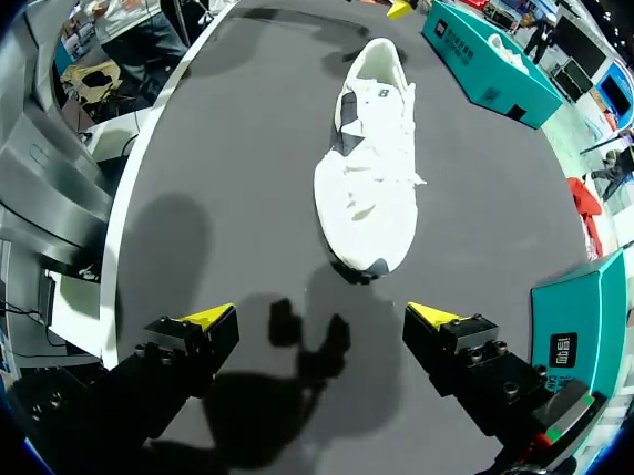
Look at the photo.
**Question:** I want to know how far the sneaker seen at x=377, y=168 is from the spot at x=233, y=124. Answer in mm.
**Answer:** About 225 millimeters

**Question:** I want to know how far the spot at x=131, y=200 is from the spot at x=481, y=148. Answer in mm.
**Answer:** About 586 millimeters

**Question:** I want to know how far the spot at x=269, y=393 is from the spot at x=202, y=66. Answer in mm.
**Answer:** About 571 millimeters

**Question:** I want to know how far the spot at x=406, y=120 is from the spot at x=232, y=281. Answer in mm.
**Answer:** About 267 millimeters

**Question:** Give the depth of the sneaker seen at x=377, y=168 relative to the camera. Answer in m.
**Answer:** About 0.218 meters

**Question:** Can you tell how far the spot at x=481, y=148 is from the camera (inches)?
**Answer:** About 13.0 inches

